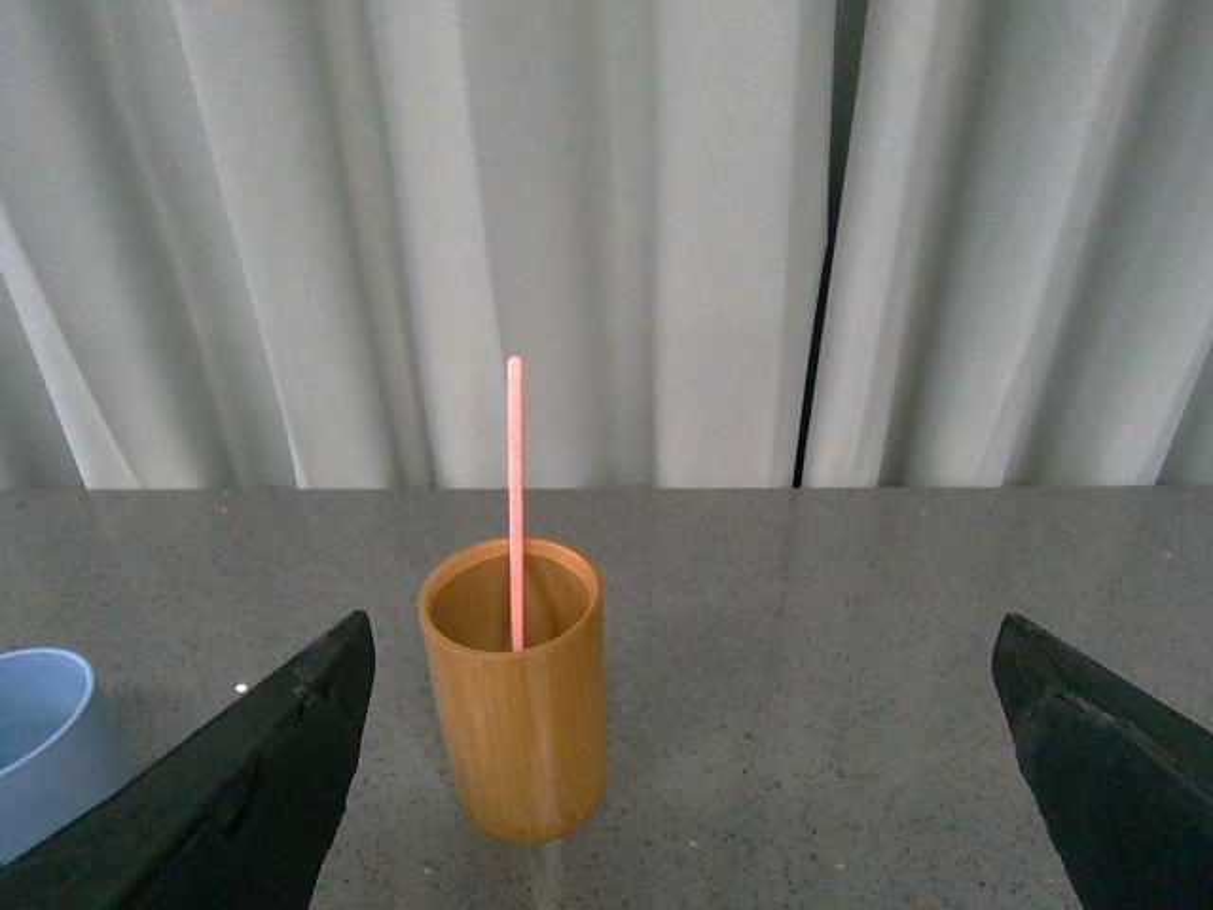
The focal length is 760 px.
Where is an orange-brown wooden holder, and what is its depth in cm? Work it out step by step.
Pixel: (524, 715)
Edges: (435, 693), (604, 688)
Apparent size = sqrt((604 - 435)^2 + (693 - 688)^2) = 169 px
Physical size: about 7.5 cm
Depth = focal length * physical size / apparent size = 760 * 7.5 / 169 = 33.7 cm
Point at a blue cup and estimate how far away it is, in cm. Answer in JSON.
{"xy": [65, 759], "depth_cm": 30.4}
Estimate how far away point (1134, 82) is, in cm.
51.3
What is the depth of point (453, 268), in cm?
55.1
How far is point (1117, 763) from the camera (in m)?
0.078
